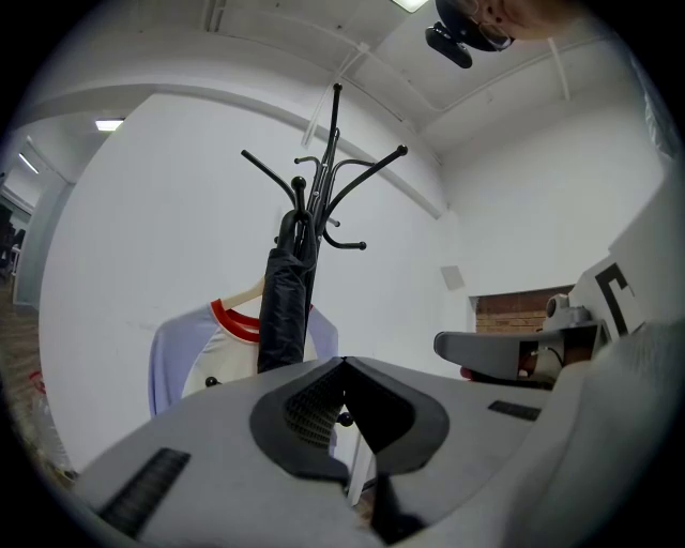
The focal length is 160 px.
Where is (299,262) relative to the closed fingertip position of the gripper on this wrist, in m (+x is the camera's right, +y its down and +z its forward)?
(-0.073, -0.071, 0.125)

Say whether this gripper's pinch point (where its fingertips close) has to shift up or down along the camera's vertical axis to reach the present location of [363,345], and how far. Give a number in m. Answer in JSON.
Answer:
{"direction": "down", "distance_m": 0.291}

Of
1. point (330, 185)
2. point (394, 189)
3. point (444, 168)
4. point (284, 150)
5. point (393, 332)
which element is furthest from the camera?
point (444, 168)

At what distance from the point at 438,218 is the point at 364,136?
40.00 inches

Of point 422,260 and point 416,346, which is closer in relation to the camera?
point 416,346

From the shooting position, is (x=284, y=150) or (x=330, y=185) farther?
(x=284, y=150)

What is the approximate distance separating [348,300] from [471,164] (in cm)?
201.8

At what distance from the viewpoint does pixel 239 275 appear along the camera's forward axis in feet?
1.67

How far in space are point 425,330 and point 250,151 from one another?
4.795 feet

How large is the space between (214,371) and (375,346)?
0.72 meters

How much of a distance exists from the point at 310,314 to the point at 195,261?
0.44 meters

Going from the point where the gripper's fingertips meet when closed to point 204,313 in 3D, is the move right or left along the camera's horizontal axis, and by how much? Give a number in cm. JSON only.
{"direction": "left", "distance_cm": 23.3}

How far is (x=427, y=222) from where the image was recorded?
1290mm

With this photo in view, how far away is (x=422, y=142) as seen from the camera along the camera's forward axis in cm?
150.3

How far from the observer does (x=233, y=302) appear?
0.25 metres

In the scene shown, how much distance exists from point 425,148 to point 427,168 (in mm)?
440

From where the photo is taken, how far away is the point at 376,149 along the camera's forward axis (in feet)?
3.22

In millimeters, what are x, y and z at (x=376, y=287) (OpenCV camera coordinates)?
(176, 69, 843)

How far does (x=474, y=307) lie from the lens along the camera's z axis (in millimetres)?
1189

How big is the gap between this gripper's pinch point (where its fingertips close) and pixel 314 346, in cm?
34.5

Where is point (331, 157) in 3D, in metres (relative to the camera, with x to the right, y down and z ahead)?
(-0.030, -0.302, 0.364)

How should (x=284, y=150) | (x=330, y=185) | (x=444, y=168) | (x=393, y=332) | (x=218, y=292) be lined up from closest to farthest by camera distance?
(x=330, y=185) < (x=218, y=292) < (x=284, y=150) < (x=393, y=332) < (x=444, y=168)

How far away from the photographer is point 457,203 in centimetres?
138.5

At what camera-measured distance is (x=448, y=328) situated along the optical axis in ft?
3.85

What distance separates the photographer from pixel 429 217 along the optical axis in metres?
1.33

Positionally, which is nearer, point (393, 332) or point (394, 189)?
point (393, 332)

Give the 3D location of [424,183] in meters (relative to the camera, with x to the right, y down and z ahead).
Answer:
(0.746, -0.836, 1.277)
